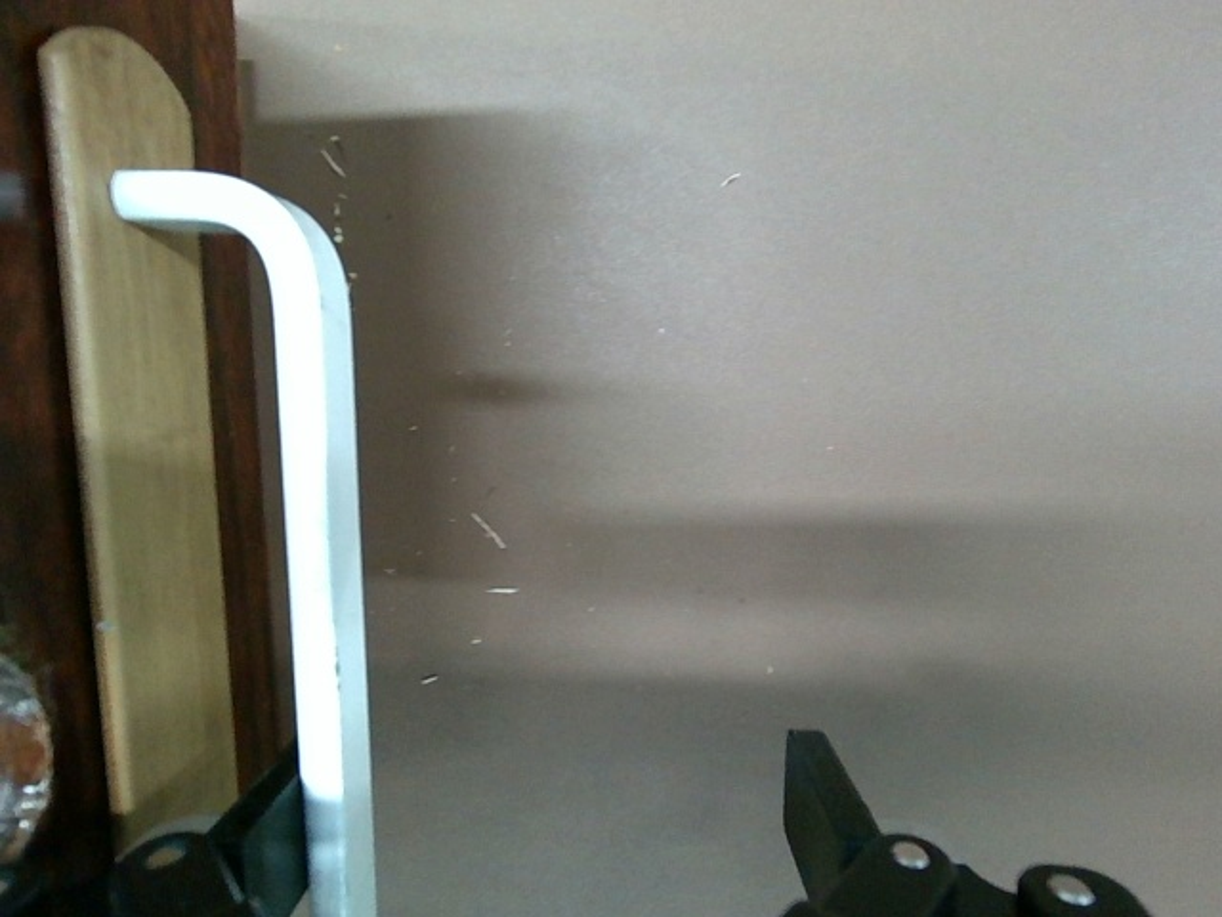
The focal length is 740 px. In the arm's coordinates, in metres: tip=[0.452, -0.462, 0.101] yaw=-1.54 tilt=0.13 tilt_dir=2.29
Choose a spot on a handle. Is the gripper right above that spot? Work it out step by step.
Handle: at (327, 554)
Spot straight below the gripper: (619, 583)
Offset right in the picture ≈ -0.030 m
Offset up in the picture ≈ 0.057 m
Picture right, in the arm's axes = (cos(yaw), sin(yaw)) = (cos(-1.54), sin(-1.54)) = (0.031, -1.000)
Picture up, in the arm's axes = (-sin(yaw), cos(yaw)) = (1.000, 0.031)
Move = offset right · picture right + offset up · picture up = -0.030 · (0.031, -1.000) + 0.057 · (1.000, 0.031) = (0.056, 0.032) m
New position = tip + move = (0.452, -0.462) + (0.056, 0.032) = (0.508, -0.430) m
Distance to move = √(0.056² + 0.032²) = 0.064 m
Lined up (within 0.02 m)? 0.064 ≥ 0.02, so no
